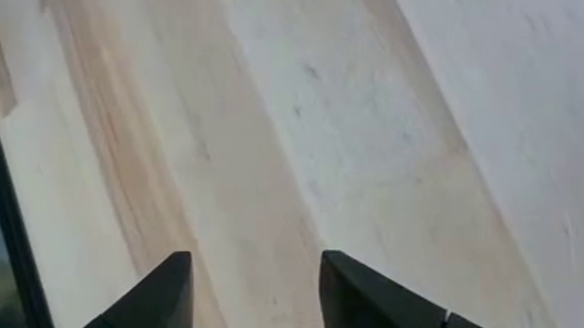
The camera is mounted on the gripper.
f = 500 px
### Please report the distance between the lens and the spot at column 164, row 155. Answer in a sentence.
The spot at column 164, row 155 lies at roughly 17.5 cm from the camera.

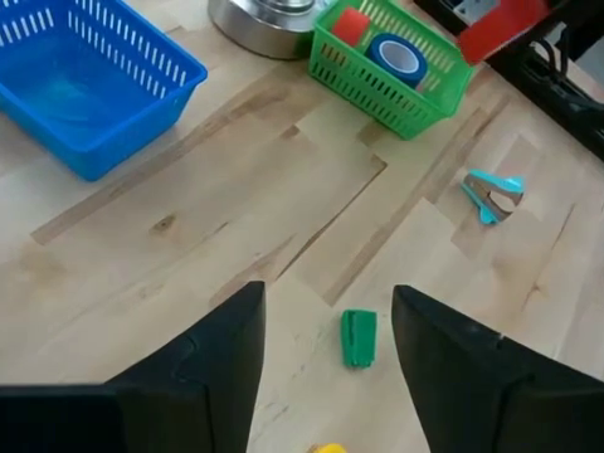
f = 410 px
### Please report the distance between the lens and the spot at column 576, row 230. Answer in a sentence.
The spot at column 576, row 230 lies at roughly 46.3 cm from the camera.

